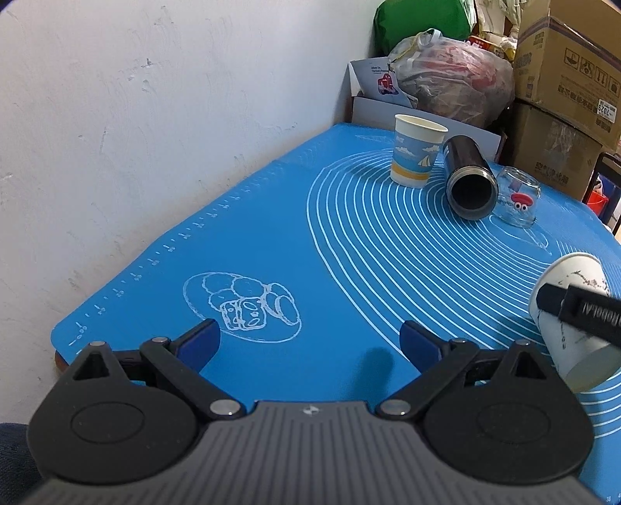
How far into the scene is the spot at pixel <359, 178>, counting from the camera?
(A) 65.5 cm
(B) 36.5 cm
B
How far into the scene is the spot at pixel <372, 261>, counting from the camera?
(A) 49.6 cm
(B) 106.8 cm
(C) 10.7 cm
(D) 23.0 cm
D
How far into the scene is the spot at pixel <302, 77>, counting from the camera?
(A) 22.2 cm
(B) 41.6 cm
B
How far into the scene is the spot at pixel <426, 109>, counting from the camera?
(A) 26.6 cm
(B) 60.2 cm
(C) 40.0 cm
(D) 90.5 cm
B
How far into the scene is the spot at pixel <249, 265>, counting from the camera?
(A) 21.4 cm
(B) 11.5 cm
A
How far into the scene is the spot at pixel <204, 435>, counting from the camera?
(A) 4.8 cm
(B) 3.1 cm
A
